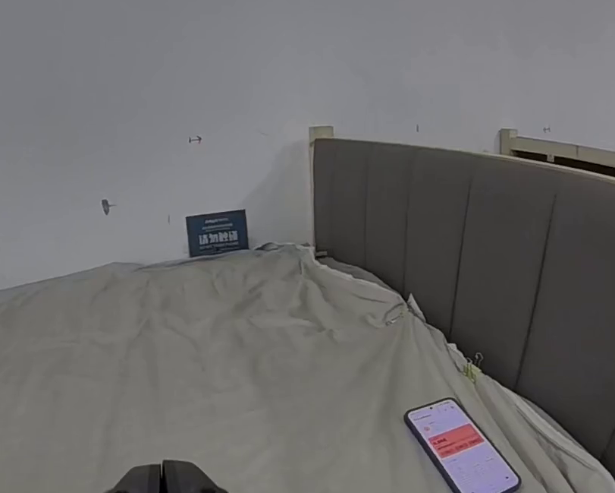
Input: Give the depth of the surface at (318, 129) relative to the camera. In mm, please.
Output: The surface at (318, 129) sits about 1197 millimetres away.
Input: Please report how much more distance separates the camera from the surface at (239, 31) than from the surface at (422, 451). In mm, please.
Output: Something like 651 millimetres.
Input: the surface at (449, 136) or the surface at (36, 133) nearer to camera
Output: Going with the surface at (36, 133).
Input: From the camera, how far is the surface at (31, 195)? In mm, please.
Output: 996 millimetres or so.
